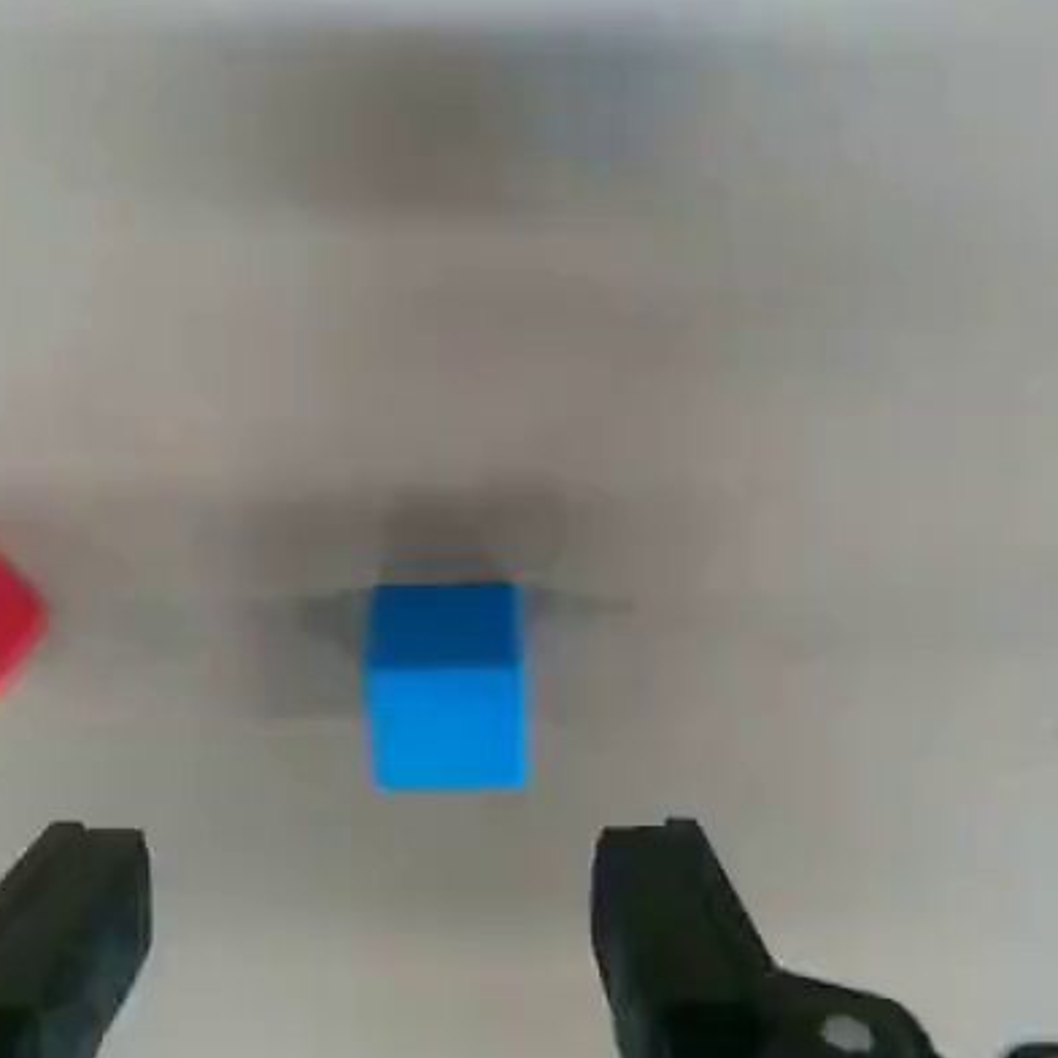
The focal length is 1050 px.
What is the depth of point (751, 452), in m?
0.243
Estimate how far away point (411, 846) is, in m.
0.301
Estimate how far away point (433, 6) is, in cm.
20.1
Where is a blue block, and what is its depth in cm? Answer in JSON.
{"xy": [446, 697], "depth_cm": 23.3}
